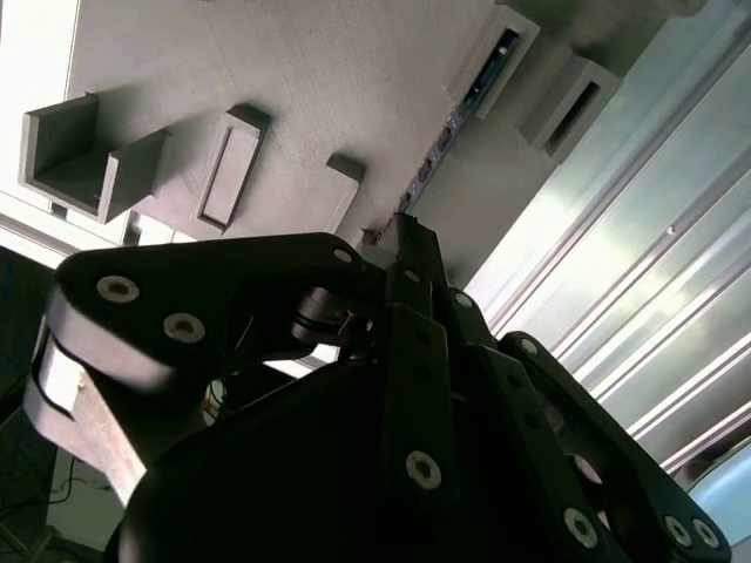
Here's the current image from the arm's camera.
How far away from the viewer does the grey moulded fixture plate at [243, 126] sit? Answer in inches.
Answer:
It's 8 in away.
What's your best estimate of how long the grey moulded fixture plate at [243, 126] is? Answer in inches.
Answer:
2 in end to end.
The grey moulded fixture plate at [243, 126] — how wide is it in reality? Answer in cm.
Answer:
About 2 cm.
